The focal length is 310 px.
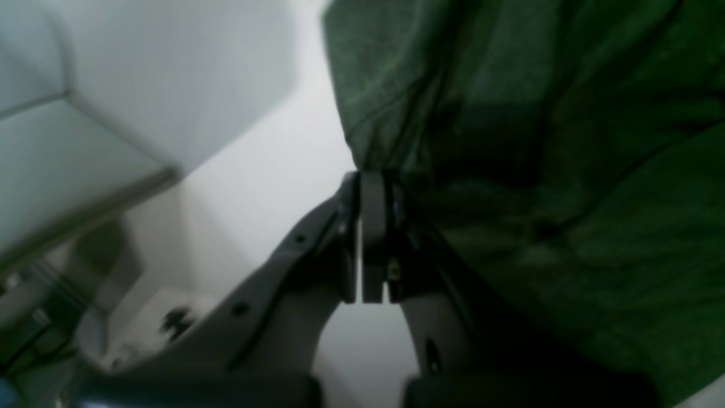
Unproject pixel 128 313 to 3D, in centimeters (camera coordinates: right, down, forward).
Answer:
(-37.7, 16.6, 47.9)

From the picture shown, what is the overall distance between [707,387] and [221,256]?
13.96 inches

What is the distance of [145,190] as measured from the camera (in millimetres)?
229

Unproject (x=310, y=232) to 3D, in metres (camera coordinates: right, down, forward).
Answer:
(-0.016, 0.007, 0.087)

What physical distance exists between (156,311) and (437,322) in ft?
1.616

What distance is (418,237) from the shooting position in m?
0.083

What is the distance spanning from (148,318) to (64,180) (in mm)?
334

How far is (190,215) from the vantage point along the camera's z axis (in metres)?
0.282

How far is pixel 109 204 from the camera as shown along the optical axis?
0.207 metres

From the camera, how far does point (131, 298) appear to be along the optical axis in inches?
17.49

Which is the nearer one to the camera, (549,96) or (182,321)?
(549,96)

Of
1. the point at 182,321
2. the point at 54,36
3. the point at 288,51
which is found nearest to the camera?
the point at 288,51

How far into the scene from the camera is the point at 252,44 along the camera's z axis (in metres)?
0.165

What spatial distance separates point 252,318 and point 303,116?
0.460 ft

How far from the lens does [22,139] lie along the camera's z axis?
218 mm

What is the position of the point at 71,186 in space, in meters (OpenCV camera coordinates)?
(-0.197, -0.014, 0.201)

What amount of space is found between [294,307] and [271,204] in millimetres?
173

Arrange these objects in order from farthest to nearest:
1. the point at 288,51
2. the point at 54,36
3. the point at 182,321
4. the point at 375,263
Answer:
the point at 182,321 > the point at 54,36 > the point at 288,51 > the point at 375,263

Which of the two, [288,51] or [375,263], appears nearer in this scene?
[375,263]

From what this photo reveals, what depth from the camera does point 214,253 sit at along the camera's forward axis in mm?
299

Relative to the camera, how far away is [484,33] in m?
0.120

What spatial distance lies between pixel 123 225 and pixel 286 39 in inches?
12.30

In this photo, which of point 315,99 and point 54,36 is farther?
point 54,36
